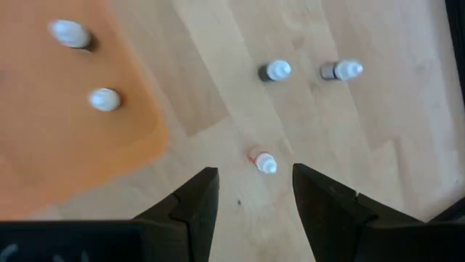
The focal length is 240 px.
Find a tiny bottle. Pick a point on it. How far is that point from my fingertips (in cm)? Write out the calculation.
Where the fingertips would meet: at (256, 172), depth: about 10.9 cm
Tiny bottle: at (343, 70), depth: about 23.1 cm
Forward = object depth - fingertip depth = 23.1 - 10.9 = 12.2 cm
Right of the fingertips: about 9.8 cm
Down from the fingertips: about -8.0 cm
Total distance = sqrt(forward^2 + right^2 + down^2) = sqrt(12.2^2 + 9.8^2 + (-8.0)^2) = 17.6 cm
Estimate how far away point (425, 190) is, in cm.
33.4
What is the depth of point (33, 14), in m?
0.182
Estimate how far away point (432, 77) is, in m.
0.300
